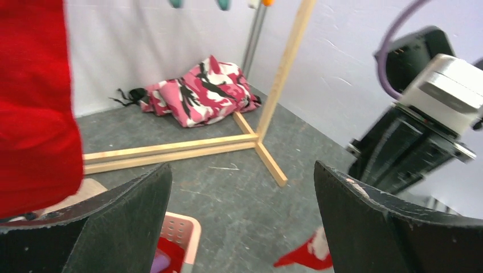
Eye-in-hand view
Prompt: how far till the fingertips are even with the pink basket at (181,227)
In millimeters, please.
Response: 48 mm

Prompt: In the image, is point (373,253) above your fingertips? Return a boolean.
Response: False

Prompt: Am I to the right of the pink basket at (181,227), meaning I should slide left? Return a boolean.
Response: True

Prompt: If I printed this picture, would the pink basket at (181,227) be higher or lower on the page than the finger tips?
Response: Lower

